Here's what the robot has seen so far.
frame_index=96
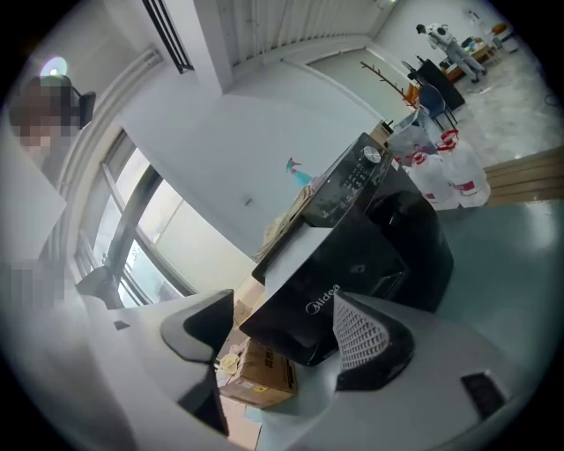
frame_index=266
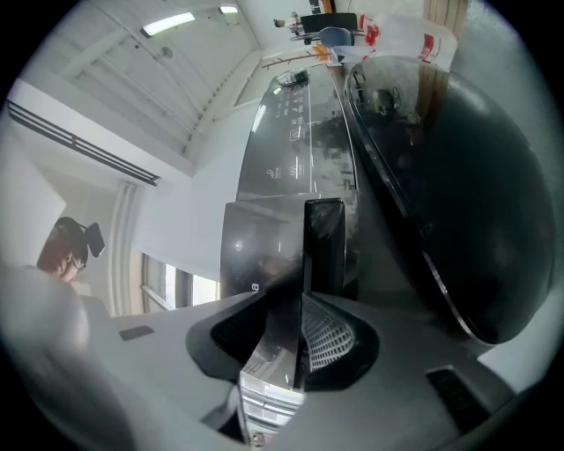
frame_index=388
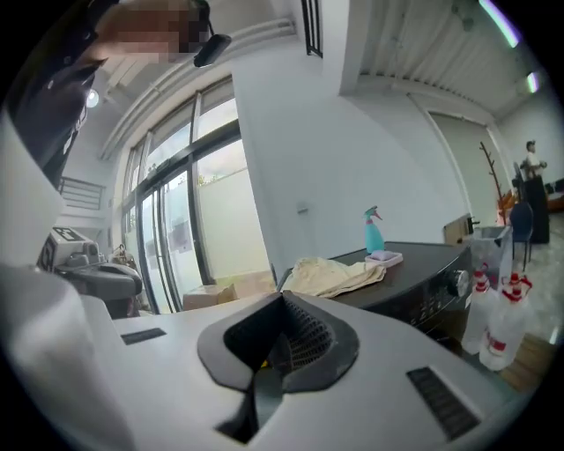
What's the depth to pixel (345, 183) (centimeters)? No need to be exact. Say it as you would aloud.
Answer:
one hundred centimetres
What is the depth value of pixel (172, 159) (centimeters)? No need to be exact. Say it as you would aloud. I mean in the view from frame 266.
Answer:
one hundred twenty centimetres
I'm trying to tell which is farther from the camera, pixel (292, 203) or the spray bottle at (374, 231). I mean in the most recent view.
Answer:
pixel (292, 203)
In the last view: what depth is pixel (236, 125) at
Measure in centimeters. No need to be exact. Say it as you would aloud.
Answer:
one hundred forty-six centimetres
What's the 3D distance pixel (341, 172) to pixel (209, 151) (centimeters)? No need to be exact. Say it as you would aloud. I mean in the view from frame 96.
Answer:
one hundred twenty-nine centimetres
